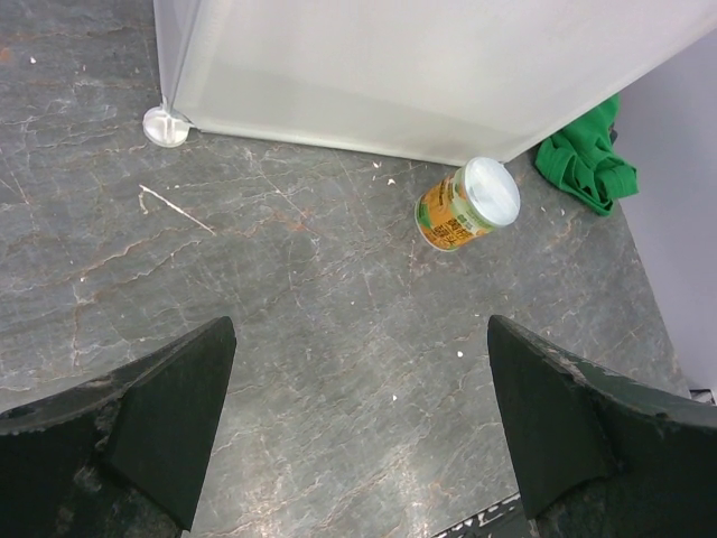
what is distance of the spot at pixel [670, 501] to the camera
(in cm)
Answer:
6.3 cm.
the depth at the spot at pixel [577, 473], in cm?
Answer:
It's about 8.6 cm away.
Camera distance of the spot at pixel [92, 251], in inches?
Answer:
Approximately 12.4 in.
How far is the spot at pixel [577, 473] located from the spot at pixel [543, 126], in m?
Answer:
Approximately 0.471 m.
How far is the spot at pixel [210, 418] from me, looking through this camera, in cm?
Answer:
About 12.4 cm.
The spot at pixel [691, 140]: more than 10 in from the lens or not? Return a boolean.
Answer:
True
